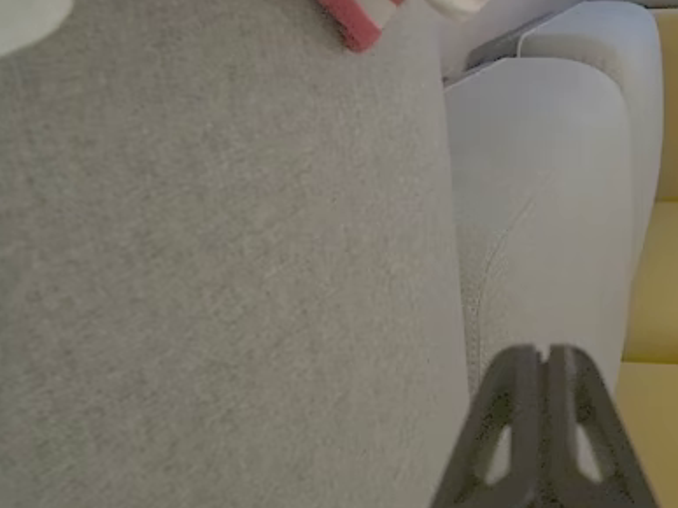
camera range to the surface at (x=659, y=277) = 208.2 centimetres
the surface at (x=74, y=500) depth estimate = 16.1 centimetres
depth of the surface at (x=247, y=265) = 21.1 centimetres
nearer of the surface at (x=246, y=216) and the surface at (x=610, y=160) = the surface at (x=246, y=216)
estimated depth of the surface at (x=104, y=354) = 16.8 centimetres
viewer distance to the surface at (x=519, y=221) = 72.9 centimetres
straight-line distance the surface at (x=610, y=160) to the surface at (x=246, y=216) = 107.6 centimetres
